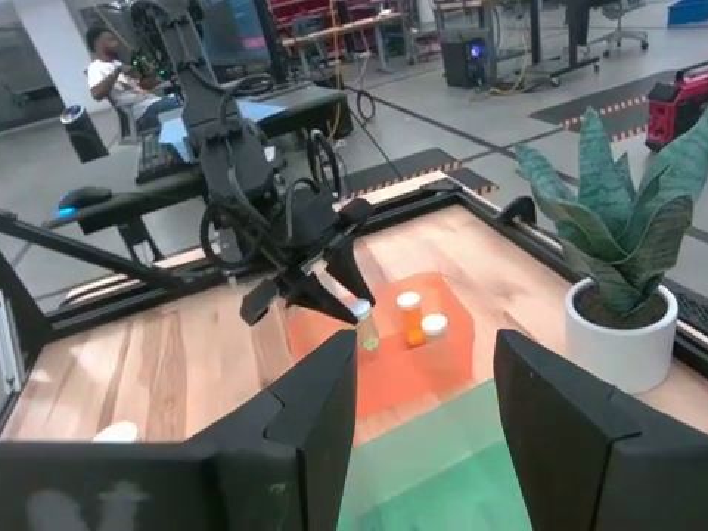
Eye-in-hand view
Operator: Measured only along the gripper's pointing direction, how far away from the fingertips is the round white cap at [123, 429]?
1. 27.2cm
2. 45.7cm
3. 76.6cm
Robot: 1
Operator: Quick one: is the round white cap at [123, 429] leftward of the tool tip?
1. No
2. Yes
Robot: 2
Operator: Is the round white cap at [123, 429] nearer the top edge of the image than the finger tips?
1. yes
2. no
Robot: 2
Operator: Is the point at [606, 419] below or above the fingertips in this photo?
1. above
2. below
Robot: 2
